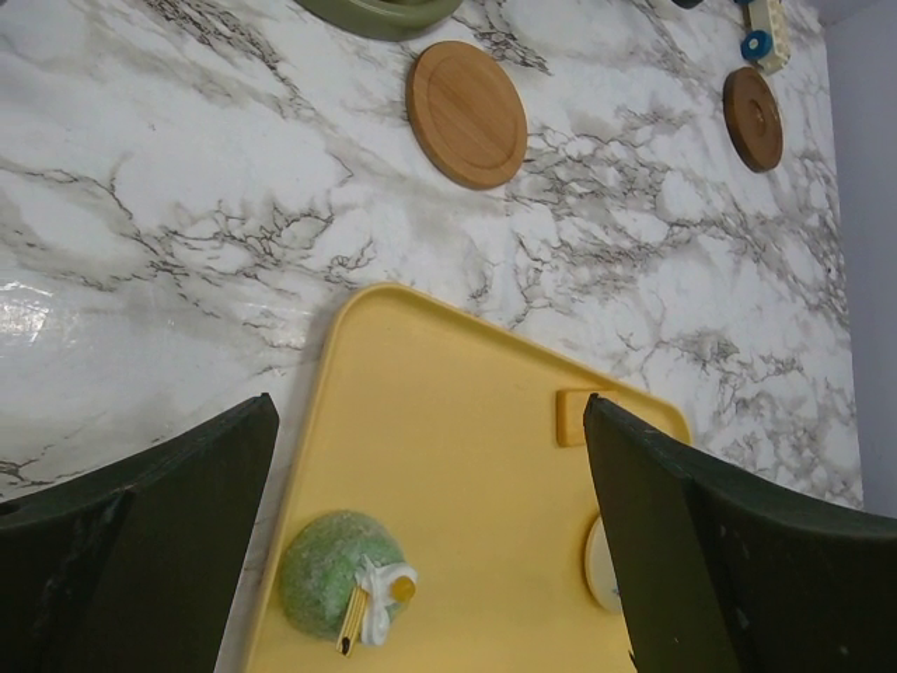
Right now, the green cupcake at (337, 575) is 11.5 centimetres from the gripper tips.
Laterally, the small tan biscuit at (572, 417) lies away from the gripper tips by 8.3 centimetres right.
